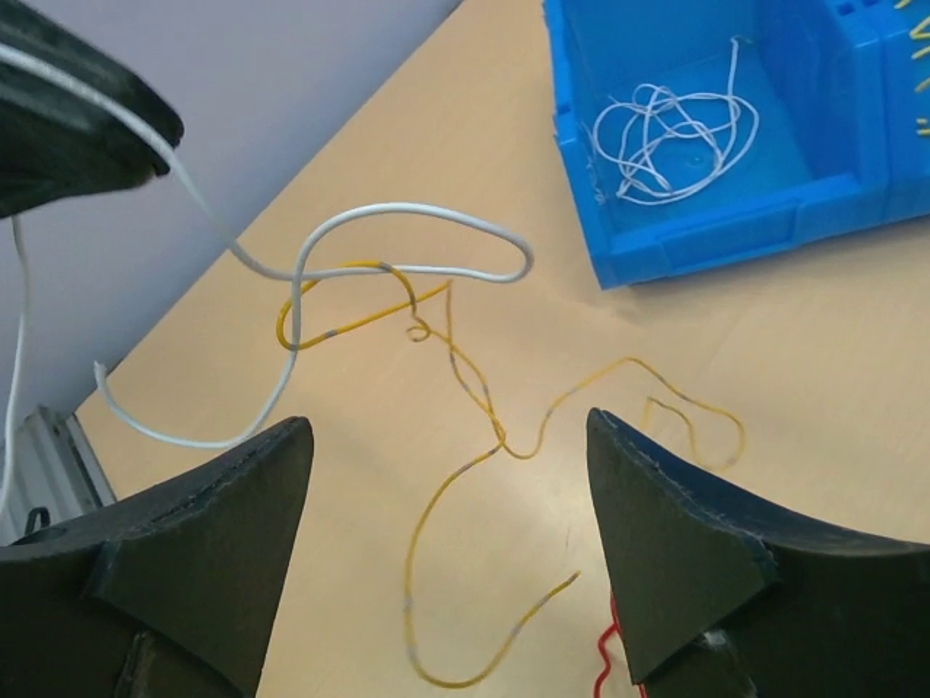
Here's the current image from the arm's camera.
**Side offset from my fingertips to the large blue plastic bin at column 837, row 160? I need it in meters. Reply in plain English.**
From here, 0.21 m right.

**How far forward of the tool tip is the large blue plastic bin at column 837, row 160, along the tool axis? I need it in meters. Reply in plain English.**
0.20 m or so.

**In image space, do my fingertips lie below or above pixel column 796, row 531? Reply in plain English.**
The fingertips appear above pixel column 796, row 531 in the camera image.

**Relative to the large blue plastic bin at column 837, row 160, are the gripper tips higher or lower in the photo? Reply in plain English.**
The gripper tips are lower in the photo.

